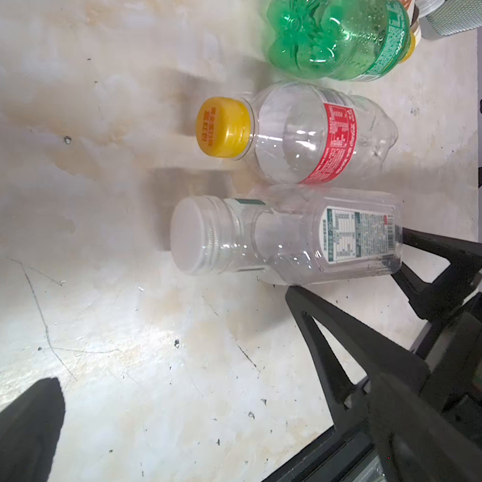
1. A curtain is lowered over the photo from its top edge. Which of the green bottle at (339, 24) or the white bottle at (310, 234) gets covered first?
the green bottle
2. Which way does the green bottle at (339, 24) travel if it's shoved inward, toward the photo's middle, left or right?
left
